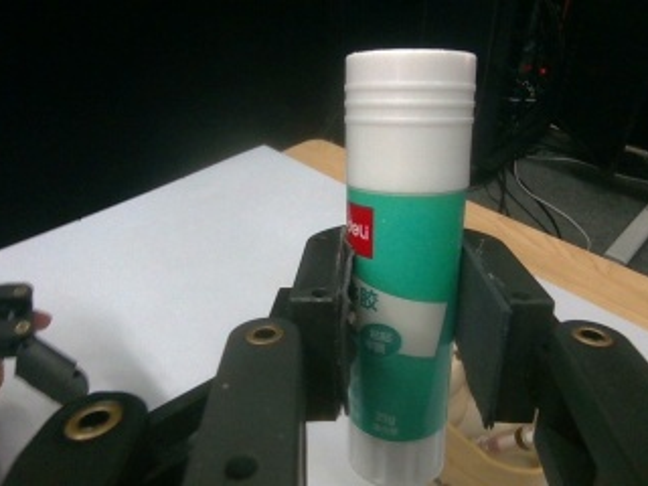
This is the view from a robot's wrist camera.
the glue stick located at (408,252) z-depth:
8.4 centimetres
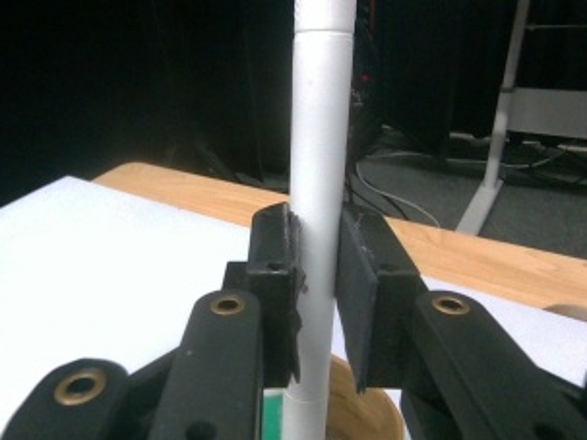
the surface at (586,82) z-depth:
140.9 centimetres
